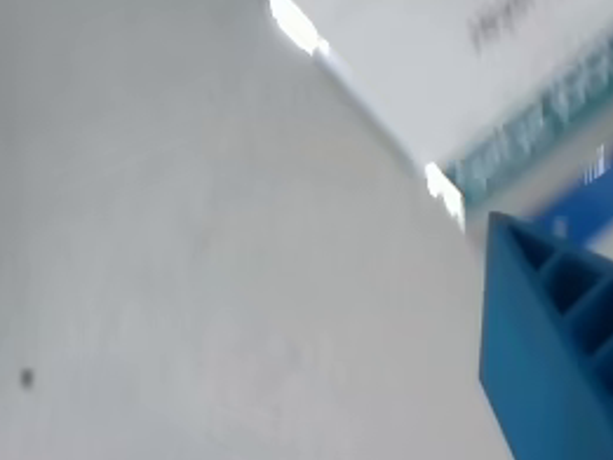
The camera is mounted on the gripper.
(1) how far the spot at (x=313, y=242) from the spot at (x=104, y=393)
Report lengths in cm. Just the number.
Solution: 6.5
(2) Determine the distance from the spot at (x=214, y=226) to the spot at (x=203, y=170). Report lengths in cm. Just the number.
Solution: 1.4
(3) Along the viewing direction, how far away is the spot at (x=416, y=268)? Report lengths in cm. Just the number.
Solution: 34.1
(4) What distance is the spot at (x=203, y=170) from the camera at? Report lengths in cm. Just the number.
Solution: 32.6
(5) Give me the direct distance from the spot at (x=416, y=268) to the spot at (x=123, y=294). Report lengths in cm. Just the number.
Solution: 7.0
